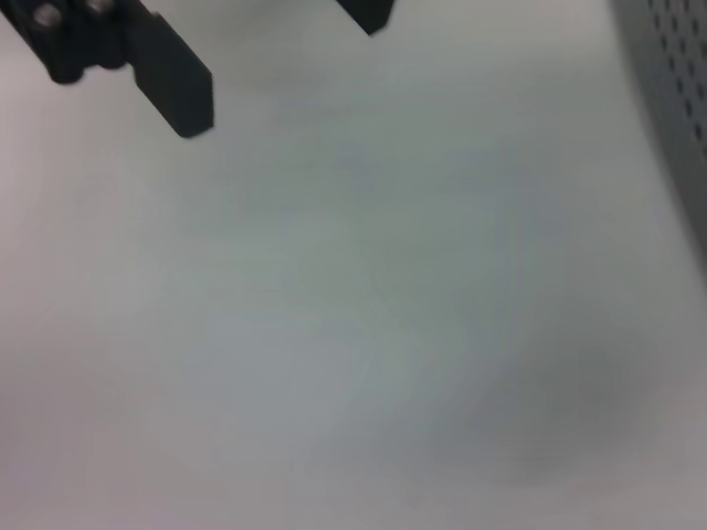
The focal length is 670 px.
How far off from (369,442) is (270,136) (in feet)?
0.46

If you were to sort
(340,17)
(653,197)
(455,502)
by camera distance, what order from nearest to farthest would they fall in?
(455,502) → (653,197) → (340,17)

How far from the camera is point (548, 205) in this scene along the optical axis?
28.1 cm

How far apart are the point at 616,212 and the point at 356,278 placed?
11.1 cm

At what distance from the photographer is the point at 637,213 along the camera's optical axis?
0.28 m

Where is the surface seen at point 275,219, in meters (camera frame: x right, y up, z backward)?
(-0.036, 0.020, -0.282)

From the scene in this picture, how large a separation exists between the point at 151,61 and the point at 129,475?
0.17 meters

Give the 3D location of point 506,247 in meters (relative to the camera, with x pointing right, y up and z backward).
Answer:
(0.060, 0.008, -0.274)

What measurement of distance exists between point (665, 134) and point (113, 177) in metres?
0.23

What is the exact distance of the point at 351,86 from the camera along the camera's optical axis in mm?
304

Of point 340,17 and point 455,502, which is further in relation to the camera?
point 340,17

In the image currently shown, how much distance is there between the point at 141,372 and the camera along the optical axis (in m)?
0.26

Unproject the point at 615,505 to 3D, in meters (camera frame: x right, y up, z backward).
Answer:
(0.090, -0.084, -0.237)

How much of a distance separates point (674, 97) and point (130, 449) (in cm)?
24.7

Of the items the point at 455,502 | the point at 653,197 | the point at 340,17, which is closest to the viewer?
the point at 455,502

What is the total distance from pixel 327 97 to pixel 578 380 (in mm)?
161

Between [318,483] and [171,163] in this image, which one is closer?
[318,483]

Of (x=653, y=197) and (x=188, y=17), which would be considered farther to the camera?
(x=188, y=17)

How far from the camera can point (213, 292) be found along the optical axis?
272 millimetres

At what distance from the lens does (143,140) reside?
0.30m

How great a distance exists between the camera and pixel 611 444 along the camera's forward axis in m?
0.24

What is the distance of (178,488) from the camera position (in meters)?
0.25

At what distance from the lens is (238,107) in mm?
302
